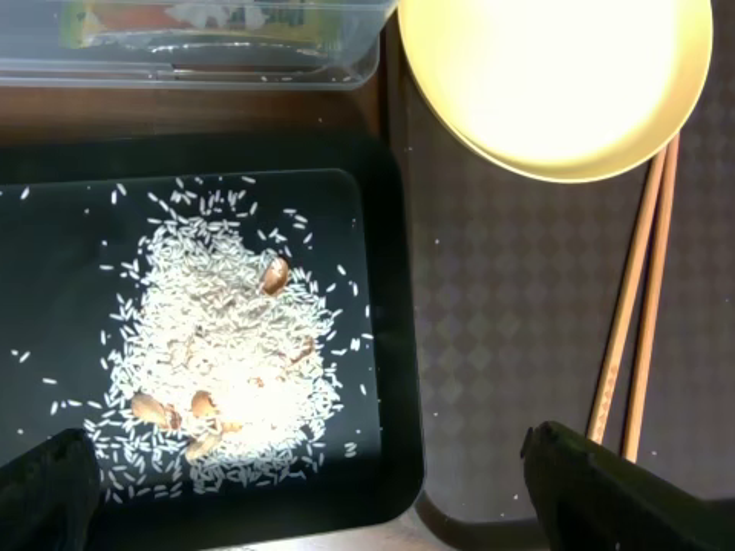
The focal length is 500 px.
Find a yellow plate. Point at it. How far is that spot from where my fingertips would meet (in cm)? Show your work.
Where the fingertips would meet: at (301, 452), depth ~ 9.5 cm
Yellow plate: at (559, 81), depth ~ 28.7 cm
Forward = object depth - fingertip depth = 28.7 - 9.5 = 19.2 cm
Right of the fingertips ~ 14.8 cm
Down from the fingertips ~ -14.7 cm
Total distance = sqrt(forward**2 + right**2 + down**2) = sqrt(19.2**2 + 14.8**2 + (-14.7)**2) = 28.4 cm
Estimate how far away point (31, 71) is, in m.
0.248
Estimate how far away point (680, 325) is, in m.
0.294
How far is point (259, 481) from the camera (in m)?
0.259
